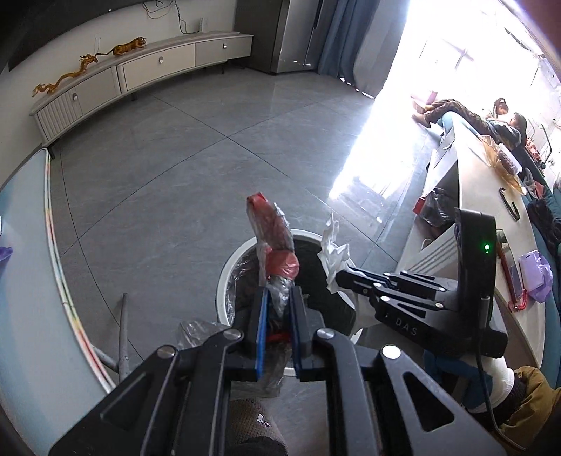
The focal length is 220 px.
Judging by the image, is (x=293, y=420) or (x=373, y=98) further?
(x=373, y=98)

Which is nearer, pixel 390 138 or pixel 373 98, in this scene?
pixel 390 138

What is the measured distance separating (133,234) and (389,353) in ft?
2.45

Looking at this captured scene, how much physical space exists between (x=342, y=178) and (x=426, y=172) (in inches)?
29.10

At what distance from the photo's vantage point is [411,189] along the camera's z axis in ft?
3.13

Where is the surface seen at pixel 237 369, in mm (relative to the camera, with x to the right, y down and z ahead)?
(-14, 46, 64)

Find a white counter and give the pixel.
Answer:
(473, 182)

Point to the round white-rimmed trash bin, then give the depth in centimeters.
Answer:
[224, 277], 32.2 centimeters

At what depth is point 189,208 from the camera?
26.91 inches

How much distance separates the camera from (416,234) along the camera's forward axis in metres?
0.59

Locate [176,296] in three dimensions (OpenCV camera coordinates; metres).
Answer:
(-0.277, 0.166, 0.532)

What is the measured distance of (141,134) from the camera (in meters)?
0.87

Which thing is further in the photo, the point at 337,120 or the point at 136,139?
the point at 337,120

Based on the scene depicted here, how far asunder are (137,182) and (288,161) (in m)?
0.63

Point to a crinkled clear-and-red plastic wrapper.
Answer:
(272, 228)

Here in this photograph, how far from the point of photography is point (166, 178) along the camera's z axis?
73.6cm

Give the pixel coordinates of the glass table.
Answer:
(28, 281)

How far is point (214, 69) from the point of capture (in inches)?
57.91

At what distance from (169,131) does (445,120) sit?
86.40 inches

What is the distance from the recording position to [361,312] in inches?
7.60

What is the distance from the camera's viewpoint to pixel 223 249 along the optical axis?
62.8 cm
